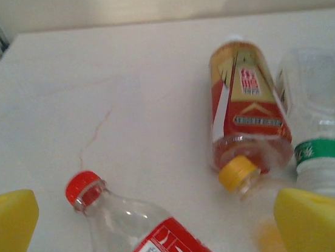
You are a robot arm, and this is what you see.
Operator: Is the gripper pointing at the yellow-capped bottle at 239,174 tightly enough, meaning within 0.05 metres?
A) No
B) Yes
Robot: A)
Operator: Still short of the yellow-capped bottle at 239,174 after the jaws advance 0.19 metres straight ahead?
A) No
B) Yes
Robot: A)
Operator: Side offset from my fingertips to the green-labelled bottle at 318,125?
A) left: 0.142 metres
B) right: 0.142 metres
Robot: B)
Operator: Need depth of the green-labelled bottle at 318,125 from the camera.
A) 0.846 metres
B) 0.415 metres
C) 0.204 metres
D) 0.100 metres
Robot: C)
